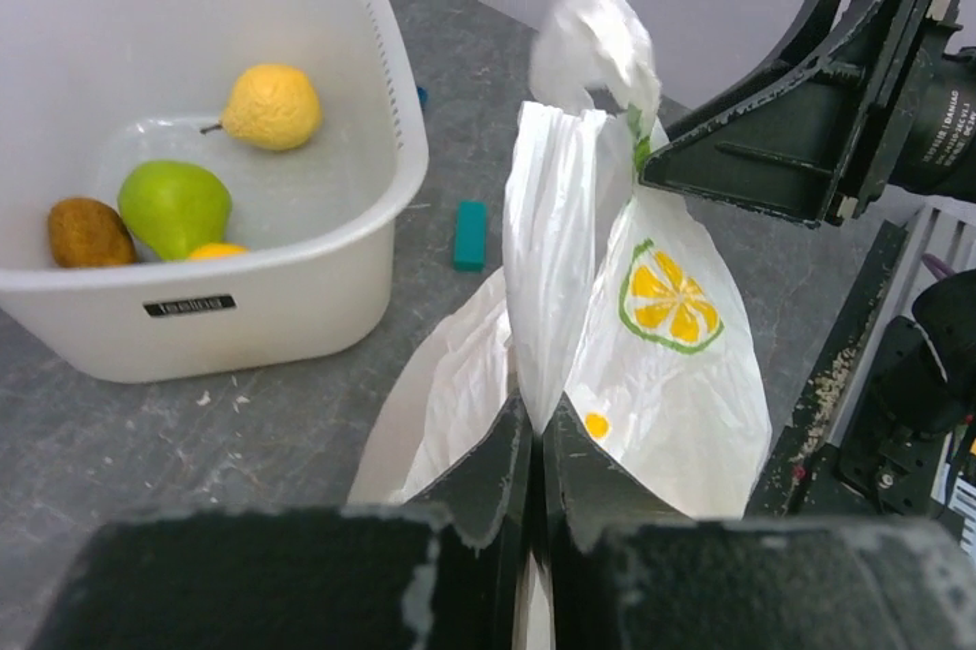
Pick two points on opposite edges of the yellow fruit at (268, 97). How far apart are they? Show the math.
Actual size ≈ 7.3 cm
Opposite edges: (257, 145), (277, 64)
Size in pixels = √((277 - 257)² + (145 - 64)²) = 83 px
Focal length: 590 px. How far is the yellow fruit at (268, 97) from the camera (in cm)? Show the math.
Distance = focal length × actual size / size in pixels = 590 × 7.3 / 83 = 51.9 cm
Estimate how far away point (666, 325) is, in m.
0.28
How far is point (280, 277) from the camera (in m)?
0.34
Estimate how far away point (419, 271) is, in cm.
50.7
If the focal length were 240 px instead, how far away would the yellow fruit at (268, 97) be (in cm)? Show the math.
Distance = focal length × actual size / size in pixels = 240 × 7.3 / 83 = 21.1 cm
